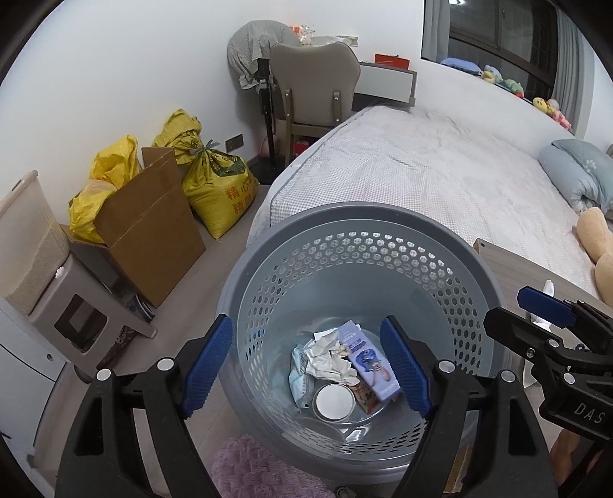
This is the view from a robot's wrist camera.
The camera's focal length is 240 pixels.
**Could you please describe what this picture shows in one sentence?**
A gripper with blue-padded fingers is held over a grey plastic basket containing a few discarded-looking items, in a bedroom with a bed, a chair and some yellow bags.

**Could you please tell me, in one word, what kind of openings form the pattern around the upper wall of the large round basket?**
Holes

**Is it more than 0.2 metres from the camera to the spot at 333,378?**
Yes

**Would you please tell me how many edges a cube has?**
Twelve edges

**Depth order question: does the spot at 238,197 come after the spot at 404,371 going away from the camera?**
Yes

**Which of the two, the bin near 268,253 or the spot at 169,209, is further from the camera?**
The spot at 169,209

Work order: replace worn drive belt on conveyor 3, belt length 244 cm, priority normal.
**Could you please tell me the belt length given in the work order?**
244 cm

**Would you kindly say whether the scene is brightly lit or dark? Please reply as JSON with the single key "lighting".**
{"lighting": "bright"}

